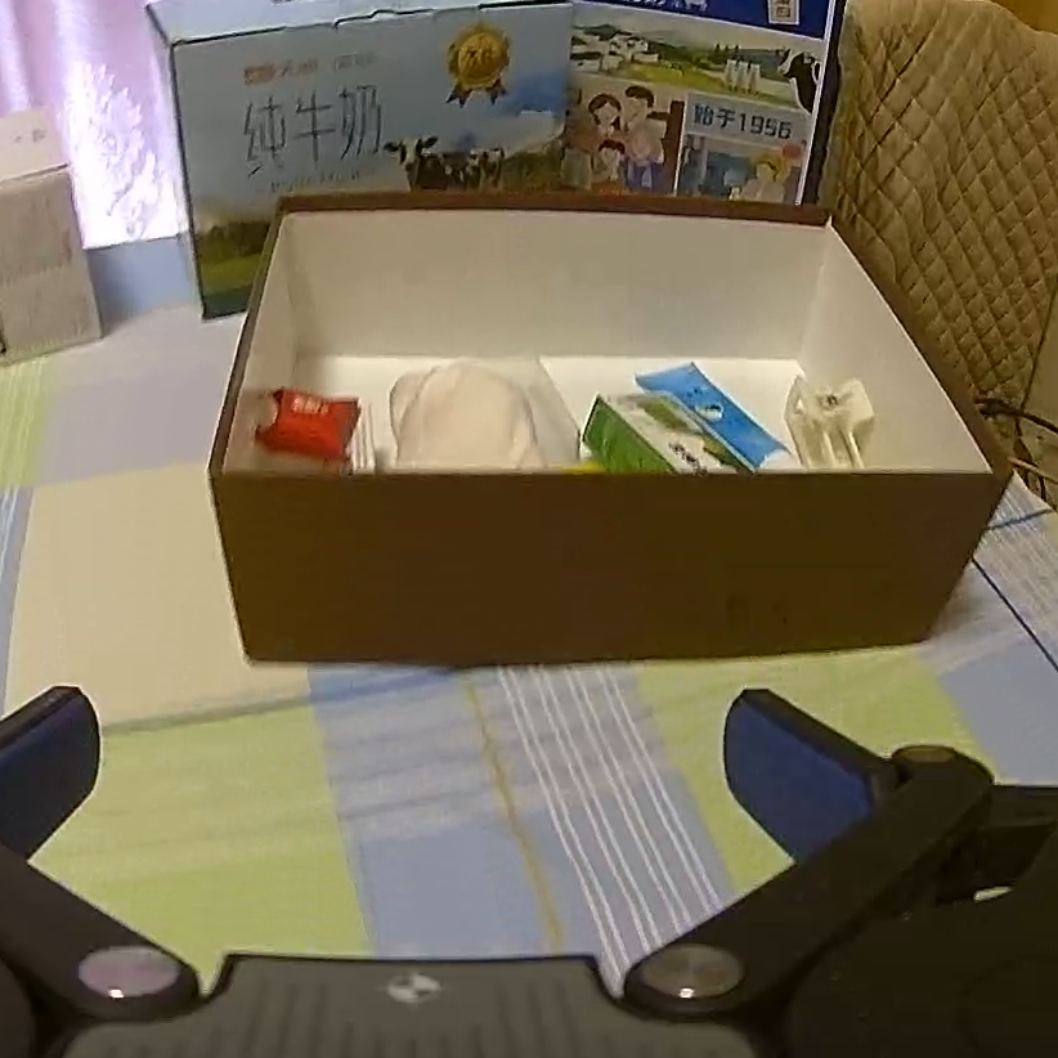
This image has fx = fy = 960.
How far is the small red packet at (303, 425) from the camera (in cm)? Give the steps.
Physical span: about 4.1 cm
Opposite edges: (269, 419), (352, 434)
Span in pixels = sqrt((352 - 269)^2 + (434 - 419)^2) = 84 px
Depth = focal length * physical span / span in pixels = 960 * 4.1 / 84 = 46.9 cm
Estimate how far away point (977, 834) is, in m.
0.079
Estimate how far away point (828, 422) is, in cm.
49.8
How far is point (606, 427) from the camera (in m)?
0.505
